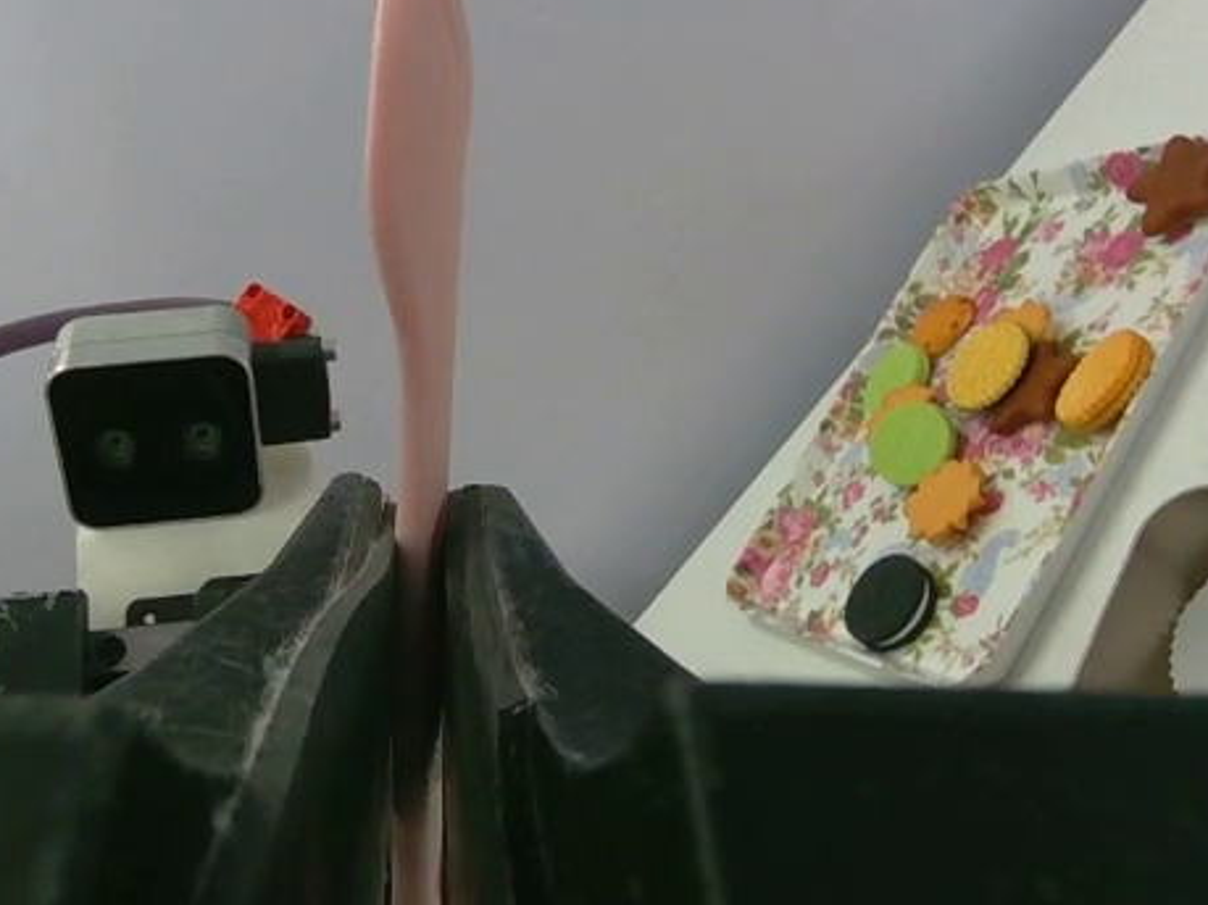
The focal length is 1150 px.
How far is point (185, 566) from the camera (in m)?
0.244
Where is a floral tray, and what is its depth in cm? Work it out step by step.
Pixel: (1038, 240)
Edge pixels: (847, 660), (1136, 151)
Size in the image = sqrt((1136 - 847)^2 + (660 - 151)^2) = 585 px
Real size ≈ 29.7 cm
Distance = focal length * real size / size in the image = 1150 * 29.7 / 585 = 58.4 cm
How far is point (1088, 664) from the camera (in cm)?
36.2
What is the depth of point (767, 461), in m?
0.784
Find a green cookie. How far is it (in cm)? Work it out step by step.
Pixel: (914, 438)
Edge pixels: (874, 469), (946, 416)
Size in the image = sqrt((946 - 874)^2 + (469 - 416)^2) = 89 px
Real size ≈ 4.6 cm
Distance = focal length * real size / size in the image = 1150 * 4.6 / 89 = 59.4 cm
